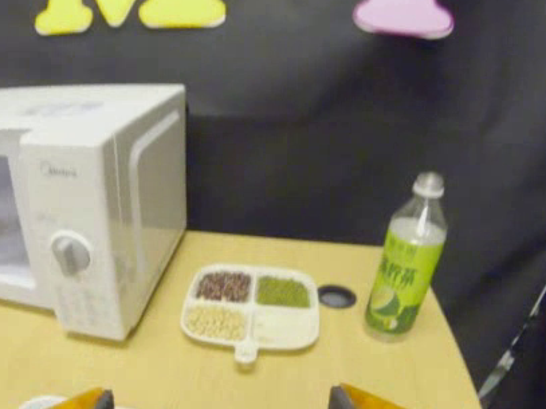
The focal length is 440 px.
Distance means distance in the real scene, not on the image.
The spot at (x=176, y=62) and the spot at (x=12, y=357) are fifty-three centimetres apart.
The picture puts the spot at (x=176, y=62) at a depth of sixty-three centimetres.
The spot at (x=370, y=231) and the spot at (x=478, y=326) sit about thirty-six centimetres from each other.
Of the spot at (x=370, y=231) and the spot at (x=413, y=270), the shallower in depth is the spot at (x=413, y=270).
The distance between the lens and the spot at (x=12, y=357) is thirty-six centimetres.
